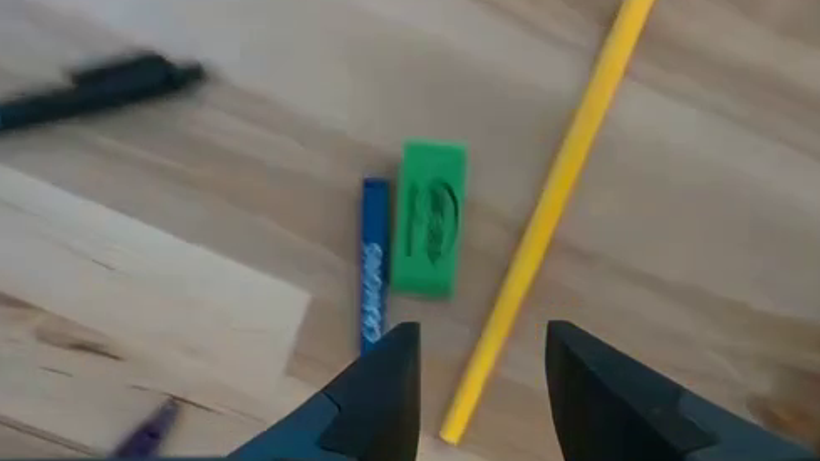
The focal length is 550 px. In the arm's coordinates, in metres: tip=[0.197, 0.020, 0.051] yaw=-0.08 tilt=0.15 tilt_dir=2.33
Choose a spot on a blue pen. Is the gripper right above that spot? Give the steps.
Blue pen: pixel (378, 188)
Going straight down, the gripper lands at: (495, 254)
Gap right in the image ~ -0.036 m
Gap up in the image ~ 0.021 m
Image right, in the arm's axes = (cos(yaw), sin(yaw)) = (cos(-0.08), sin(-0.08)) = (0.997, -0.080)
Image up, in the arm's axes = (-sin(yaw), cos(yaw)) = (0.080, 0.997)
Move = gap right * image right + gap up * image up = -0.036 * (0.997, -0.080) + 0.021 * (0.080, 0.997) = (-0.034, 0.024) m
Target = tip + move = (0.197, 0.020) + (-0.034, 0.024) = (0.163, 0.044) m
Distance to move = sqrt((-0.034)**2 + 0.024**2) = 0.042 m
Lined up (within 0.02 m)? 0.042 >= 0.02, so no
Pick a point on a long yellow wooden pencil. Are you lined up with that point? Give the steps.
Long yellow wooden pencil: pixel (549, 222)
Going straight down, the gripper lands at: (495, 254)
Gap right in the image ~ 0.016 m
Gap up in the image ~ 0.011 m
Image right, in the arm's axes = (cos(yaw), sin(yaw)) = (cos(-0.08), sin(-0.08)) = (0.997, -0.080)
Image up, in the arm's axes = (-sin(yaw), cos(yaw)) = (0.080, 0.997)
Move = gap right * image right + gap up * image up = 0.016 * (0.997, -0.080) + 0.011 * (0.080, 0.997) = (0.017, 0.010) m
Target = tip + move = (0.197, 0.020) + (0.017, 0.010) = (0.214, 0.030) m
Distance to move = sqrt(0.017**2 + 0.010**2) = 0.01972 m
Lined up (within 0.02 m)? 0.01972 < 0.02, so yes
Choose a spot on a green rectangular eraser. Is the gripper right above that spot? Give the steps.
Green rectangular eraser: pixel (425, 250)
Going straight down, the gripper lands at: (495, 254)
Gap right in the image ~ -0.021 m
Gap up in the image ~ 0.003 m
Image right, in the arm's axes = (cos(yaw), sin(yaw)) = (cos(-0.08), sin(-0.08)) = (0.997, -0.080)
Image up, in the arm's axes = (-sin(yaw), cos(yaw)) = (0.080, 0.997)
Move = gap right * image right + gap up * image up = -0.021 * (0.997, -0.080) + 0.003 * (0.080, 0.997) = (-0.021, 0.005) m
Target = tip + move = (0.197, 0.020) + (-0.021, 0.005) = (0.176, 0.025) m
Distance to move = sqrt((-0.021)**2 + 0.005**2) = 0.022 m
Lined up (within 0.02 m)? 0.022 >= 0.02, so no
